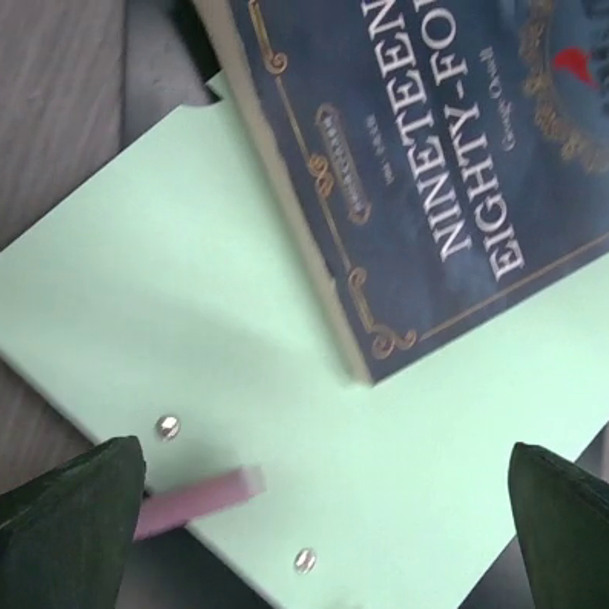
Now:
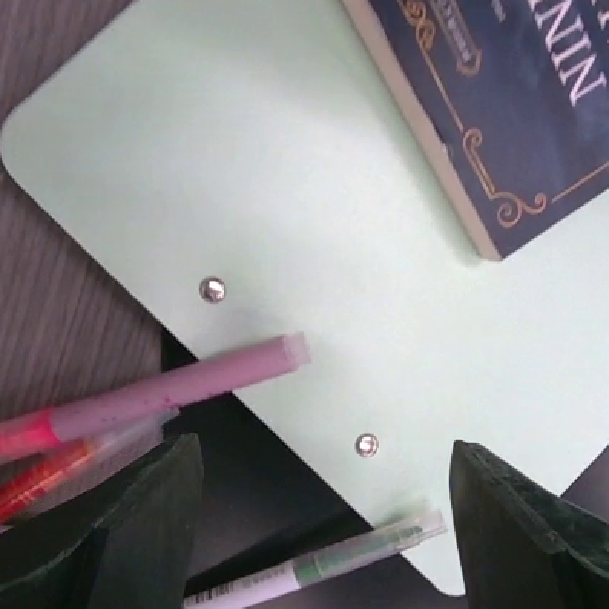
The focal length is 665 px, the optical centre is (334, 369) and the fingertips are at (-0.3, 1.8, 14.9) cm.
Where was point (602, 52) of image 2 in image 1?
[469, 220]
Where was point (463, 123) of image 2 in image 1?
[350, 262]
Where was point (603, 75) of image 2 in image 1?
[469, 239]
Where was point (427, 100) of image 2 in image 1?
[321, 239]
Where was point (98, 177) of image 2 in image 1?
[59, 327]
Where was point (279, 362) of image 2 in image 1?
[236, 492]
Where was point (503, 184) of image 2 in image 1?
[381, 318]
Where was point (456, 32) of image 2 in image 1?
[351, 187]
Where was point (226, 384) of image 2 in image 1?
[185, 514]
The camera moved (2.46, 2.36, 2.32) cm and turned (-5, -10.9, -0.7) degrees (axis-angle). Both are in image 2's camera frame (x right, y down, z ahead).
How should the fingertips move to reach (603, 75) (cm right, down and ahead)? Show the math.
In image 1: (469, 239)
Lens distortion: small
Without the rotation = (469, 239) rotated by (5, 10.9, 0.7) degrees = (615, 170)
Parallax in y = 170 - 75 = 95 px
Pixels from centre = 170 - 369 = -199 px
Depth = (focal length * move down - pixels from centre * move ahead) / parallax = (665 * 2.36 - (-199) * 2.32) / 95 = (1569.4 - (-461.68)) / 95 = 2031.08 / 95 = 21.4 cm
Right of the camera ≈ 8.8 cm
Down from the camera ≈ -9.6 cm
Offset = (right, down, depth) - fingertips = (8.8, -9.6, 21.4) - (-0.3, 1.8, 14.9) = (9.1, -11.4, 6.5) cm
If I closed now, would that point be between the fingertips? no
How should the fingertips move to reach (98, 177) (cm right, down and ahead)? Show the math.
In image 1: (59, 327)
Lens distortion: small
Without the rotation = (59, 327) rotated by (5, 10.9, 0.7) degrees = (197, 270)
Parallax in x = 197 - 98 = 99 px
Pixels from centre = 197 - 334 = -137 px
Depth = (focal length * move right - pixels from centre * move ahead) / parallax = (665 * 2.46 - (-137) * 2.32) / 99 = (1635.9 - (-317.84)) / 99 = 1953.74 / 99 = 19.7 cm
Right of the camera = (x - centre x) * depth / focal length = (98 - 334) * 19.7 / 665 = -7.0 cm
Down from the camera = (y - centre y) * depth / focal length = (177 - 369) * 19.7 / 665 = -5.7 cm
Offset = (right, down, depth) - fingertips = (-7.0, -5.7, 19.7) - (-0.3, 1.8, 14.9) = (-6.7, -7.5, 4.8) cm
If I closed now, would that point be between the fingertips? no
